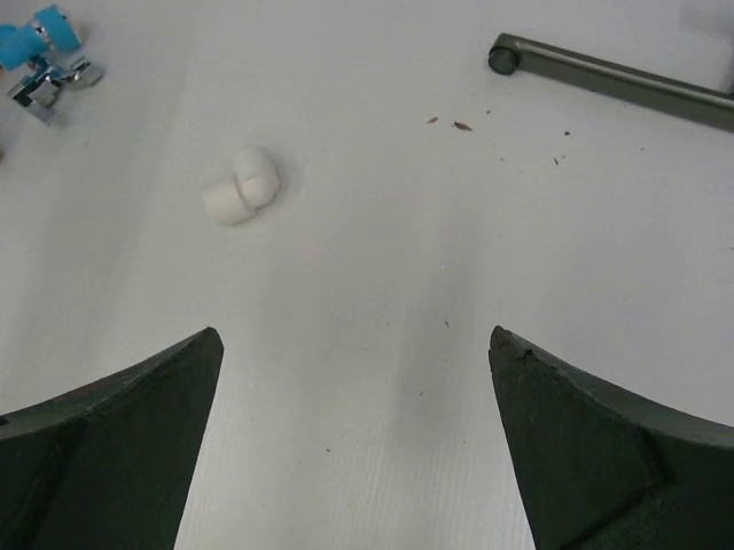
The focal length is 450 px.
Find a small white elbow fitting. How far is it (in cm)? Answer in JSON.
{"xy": [243, 186], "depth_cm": 35.0}
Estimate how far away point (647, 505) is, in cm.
6.7
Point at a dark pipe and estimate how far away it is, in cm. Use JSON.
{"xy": [619, 78], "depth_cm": 32.3}
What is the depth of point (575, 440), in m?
0.090
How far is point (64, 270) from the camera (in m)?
0.402
